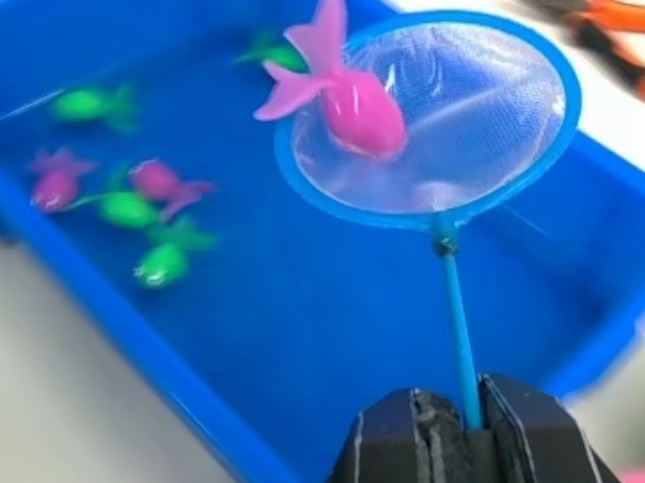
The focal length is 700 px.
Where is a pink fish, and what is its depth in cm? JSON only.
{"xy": [57, 188], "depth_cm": 31.2}
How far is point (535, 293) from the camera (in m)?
0.313
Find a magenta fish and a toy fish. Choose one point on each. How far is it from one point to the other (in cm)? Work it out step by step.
Magenta fish: at (154, 179), depth ~ 32.1 cm
Toy fish: at (86, 104), depth ~ 33.2 cm
Offset across the image ~ 5.3 cm
Depth offset = 33.2 - 32.1 = 1.1 cm
Distance = sqrt(offset across the image**2 + depth offset**2) = sqrt(5.3**2 + 1.1**2) = 5.4 cm
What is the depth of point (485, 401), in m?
0.087
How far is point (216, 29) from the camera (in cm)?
36.8
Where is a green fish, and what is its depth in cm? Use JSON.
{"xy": [264, 49], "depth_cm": 38.8}
